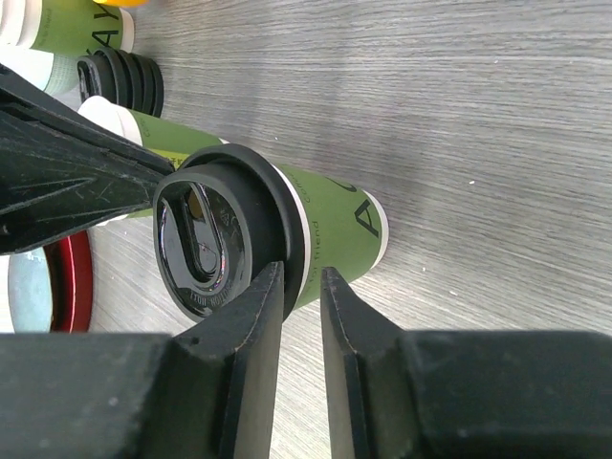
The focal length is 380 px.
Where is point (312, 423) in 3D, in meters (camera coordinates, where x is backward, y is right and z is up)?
(-0.287, 0.004, -0.150)

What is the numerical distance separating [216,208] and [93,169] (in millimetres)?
56

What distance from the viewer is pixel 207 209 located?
158 mm

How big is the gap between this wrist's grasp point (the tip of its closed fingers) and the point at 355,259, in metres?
0.054

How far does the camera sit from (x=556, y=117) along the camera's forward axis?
0.181 meters

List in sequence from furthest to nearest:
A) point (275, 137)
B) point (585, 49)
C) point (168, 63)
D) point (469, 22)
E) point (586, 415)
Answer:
point (168, 63) → point (275, 137) → point (469, 22) → point (585, 49) → point (586, 415)

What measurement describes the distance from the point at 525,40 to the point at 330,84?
0.121 metres

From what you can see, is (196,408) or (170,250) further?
(170,250)

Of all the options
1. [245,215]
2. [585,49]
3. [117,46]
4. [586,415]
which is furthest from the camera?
[117,46]

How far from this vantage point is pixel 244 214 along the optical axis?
14.3cm

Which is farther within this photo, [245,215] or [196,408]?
[245,215]

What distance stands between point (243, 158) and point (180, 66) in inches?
10.88

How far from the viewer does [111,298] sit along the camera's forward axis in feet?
1.639

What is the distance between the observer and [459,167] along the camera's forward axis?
0.693 feet

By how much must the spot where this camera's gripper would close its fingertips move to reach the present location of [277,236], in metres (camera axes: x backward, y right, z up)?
(0.001, -0.009, 0.015)

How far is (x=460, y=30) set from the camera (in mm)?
207

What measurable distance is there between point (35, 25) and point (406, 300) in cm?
42.2

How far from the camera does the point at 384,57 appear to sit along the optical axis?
0.236 metres

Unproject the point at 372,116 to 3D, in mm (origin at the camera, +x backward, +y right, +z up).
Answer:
(-244, 42, 74)

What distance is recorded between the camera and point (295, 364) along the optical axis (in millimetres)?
295

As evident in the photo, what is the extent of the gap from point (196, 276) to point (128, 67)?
30.2cm

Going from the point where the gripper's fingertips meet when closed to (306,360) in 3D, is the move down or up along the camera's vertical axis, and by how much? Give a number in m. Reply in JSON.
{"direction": "down", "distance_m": 0.083}

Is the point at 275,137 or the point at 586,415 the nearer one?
the point at 586,415

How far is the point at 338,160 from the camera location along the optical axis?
262mm

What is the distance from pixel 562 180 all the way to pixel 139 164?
20.3 centimetres

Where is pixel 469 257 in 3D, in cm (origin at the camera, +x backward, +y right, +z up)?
(-21.0, 9.1, -1.6)

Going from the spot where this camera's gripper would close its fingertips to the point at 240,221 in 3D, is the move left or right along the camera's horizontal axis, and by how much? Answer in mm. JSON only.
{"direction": "left", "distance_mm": 23}
